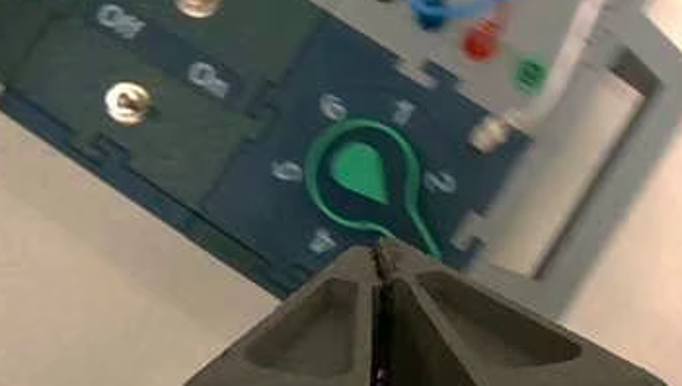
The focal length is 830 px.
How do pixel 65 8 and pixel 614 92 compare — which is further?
pixel 614 92

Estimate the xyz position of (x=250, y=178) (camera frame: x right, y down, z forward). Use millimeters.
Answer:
(-37, -7, 343)

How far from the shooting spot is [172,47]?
0.346 m

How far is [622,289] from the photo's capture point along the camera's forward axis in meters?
0.420

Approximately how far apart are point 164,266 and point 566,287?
204 millimetres

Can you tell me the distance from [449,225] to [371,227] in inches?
1.40

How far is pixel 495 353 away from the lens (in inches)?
3.71

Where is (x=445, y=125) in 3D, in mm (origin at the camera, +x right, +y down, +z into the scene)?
(43, -28, 339)

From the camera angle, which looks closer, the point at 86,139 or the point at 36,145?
the point at 86,139

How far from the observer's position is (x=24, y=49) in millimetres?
350

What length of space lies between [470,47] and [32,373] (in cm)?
28.0

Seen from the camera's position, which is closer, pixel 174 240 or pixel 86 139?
pixel 86 139

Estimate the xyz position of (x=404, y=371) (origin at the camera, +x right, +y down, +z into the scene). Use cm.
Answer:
(0.9, 2.6, 12.4)

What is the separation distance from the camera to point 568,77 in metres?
0.337

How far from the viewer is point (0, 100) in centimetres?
35.1

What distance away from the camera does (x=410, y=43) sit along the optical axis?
34.1 centimetres

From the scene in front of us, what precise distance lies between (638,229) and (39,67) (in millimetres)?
295

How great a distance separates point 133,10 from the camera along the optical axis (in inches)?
13.68

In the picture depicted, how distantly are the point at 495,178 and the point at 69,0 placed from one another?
0.195 meters

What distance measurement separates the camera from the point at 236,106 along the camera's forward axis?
13.54 inches
